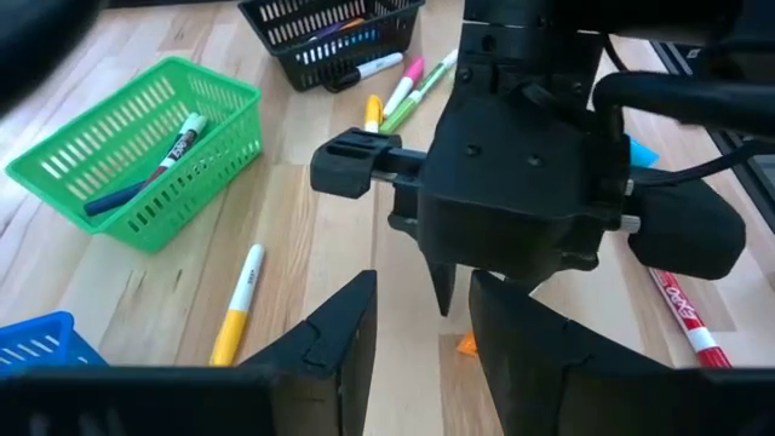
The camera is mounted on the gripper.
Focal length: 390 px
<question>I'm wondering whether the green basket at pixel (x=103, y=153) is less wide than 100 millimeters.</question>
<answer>no</answer>
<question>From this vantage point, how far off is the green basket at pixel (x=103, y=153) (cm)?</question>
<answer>Close to 31.7 centimeters.</answer>
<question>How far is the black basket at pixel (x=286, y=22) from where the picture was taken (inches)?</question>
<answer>16.5 inches, roughly.</answer>
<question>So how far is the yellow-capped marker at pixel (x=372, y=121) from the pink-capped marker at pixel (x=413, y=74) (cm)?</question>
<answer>7.0 centimeters</answer>
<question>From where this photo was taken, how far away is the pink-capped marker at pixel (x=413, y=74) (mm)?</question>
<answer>370 millimeters or so.</answer>
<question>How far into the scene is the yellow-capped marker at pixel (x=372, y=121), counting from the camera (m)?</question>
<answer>Close to 0.341 meters.</answer>
